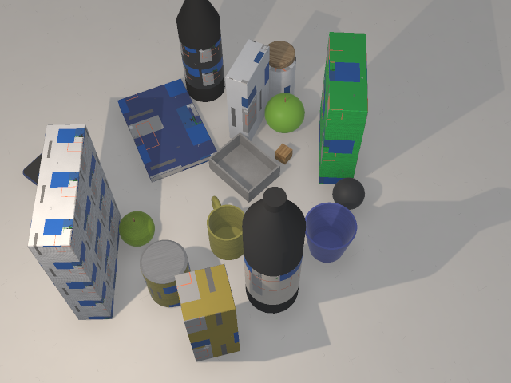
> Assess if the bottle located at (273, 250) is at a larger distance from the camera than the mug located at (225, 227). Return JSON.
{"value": false}
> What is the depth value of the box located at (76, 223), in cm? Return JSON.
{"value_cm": 90.2}
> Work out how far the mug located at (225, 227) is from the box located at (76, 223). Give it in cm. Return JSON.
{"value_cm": 34.4}
